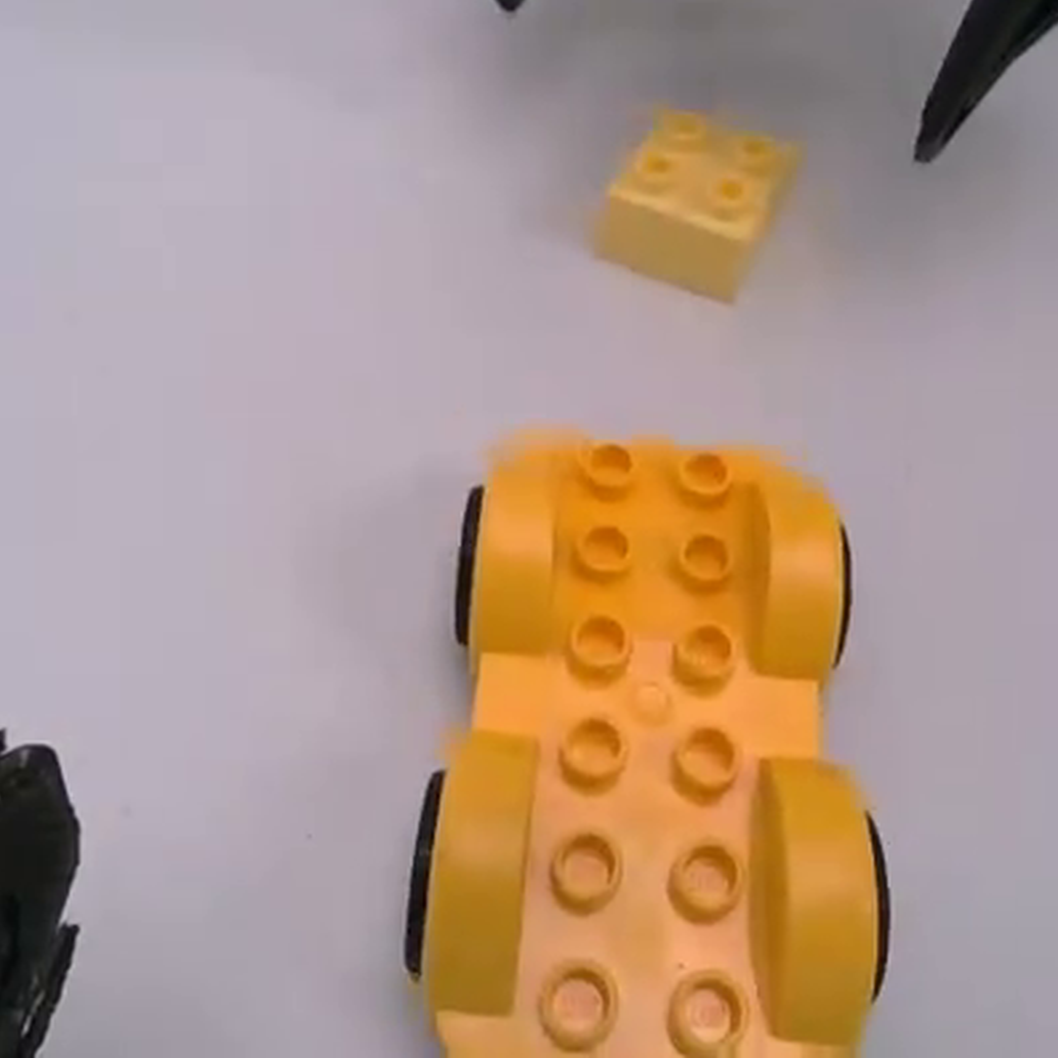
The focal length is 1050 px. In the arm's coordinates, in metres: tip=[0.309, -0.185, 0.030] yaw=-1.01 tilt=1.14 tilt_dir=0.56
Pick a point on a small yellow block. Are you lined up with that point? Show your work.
Small yellow block: at (691, 203)
Where the gripper would land if lowered vertically: (575, 936)
Error right in the image ~ 0.025 m
Error up in the image ~ 0.144 m
Image right, in the arm's axes = (cos(yaw), sin(yaw)) = (cos(-1.01), sin(-1.01)) = (0.532, -0.847)
Image up, in the arm's axes = (-sin(yaw), cos(yaw)) = (0.847, 0.532)
Move = error right * image right + error up * image up = 0.025 * (0.532, -0.847) + 0.144 * (0.847, 0.532) = (0.135, 0.055) m
Goal = tip + move = (0.309, -0.185) + (0.135, 0.055) = (0.444, -0.130) m
Length of the move = sqrt(0.135**2 + 0.055**2) = 0.146 m
Lined up (within 0.02 m)? 0.146 >= 0.02, so no
